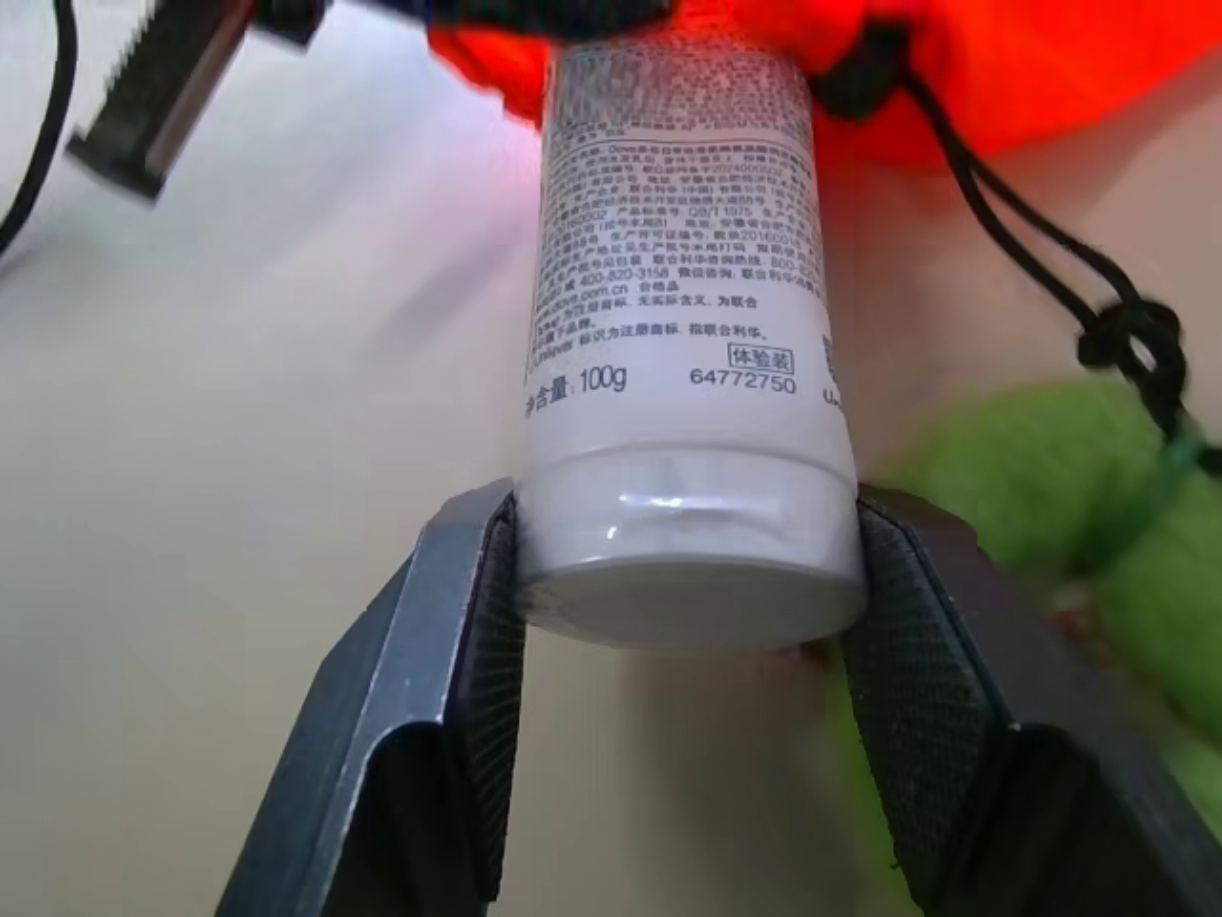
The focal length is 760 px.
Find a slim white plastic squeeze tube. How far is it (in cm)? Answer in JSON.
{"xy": [690, 482], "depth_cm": 7.9}
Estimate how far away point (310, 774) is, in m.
0.057
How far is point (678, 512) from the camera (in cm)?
7.7
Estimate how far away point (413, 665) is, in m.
0.064
